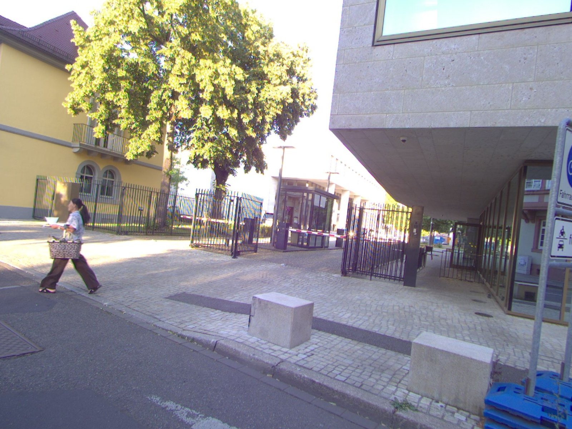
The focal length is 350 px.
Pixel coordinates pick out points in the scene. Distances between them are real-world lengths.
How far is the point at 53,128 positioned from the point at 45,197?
3.41 metres

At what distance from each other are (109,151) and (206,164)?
5526mm

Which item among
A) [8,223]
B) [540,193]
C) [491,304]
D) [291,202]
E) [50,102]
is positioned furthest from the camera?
[291,202]

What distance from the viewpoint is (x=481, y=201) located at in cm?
1410

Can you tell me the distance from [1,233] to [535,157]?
15481 mm

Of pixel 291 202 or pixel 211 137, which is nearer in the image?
pixel 211 137

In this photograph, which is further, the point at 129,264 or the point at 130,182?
the point at 130,182

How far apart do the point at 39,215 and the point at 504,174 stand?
19935 millimetres

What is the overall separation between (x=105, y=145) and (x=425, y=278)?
20.0 metres

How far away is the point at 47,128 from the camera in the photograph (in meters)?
17.8

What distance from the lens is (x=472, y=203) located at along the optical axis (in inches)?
601

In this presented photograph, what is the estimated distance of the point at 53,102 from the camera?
17953 mm

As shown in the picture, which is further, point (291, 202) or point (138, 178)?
point (291, 202)

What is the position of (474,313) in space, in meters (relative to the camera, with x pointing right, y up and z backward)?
(3.63, -1.83, -6.77)

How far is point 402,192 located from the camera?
14343mm

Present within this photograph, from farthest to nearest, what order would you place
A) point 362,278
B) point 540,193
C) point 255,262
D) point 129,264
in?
1. point 540,193
2. point 255,262
3. point 362,278
4. point 129,264

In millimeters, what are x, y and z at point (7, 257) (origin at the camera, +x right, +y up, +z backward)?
(-6572, -980, -8234)

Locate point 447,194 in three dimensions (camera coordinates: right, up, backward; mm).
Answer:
(5967, 709, -13100)

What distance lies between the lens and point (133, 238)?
47.1ft

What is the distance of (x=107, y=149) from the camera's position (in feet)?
69.5

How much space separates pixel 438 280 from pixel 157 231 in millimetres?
13056

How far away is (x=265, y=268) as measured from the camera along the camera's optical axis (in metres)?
10.2

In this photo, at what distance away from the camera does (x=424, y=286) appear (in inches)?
386
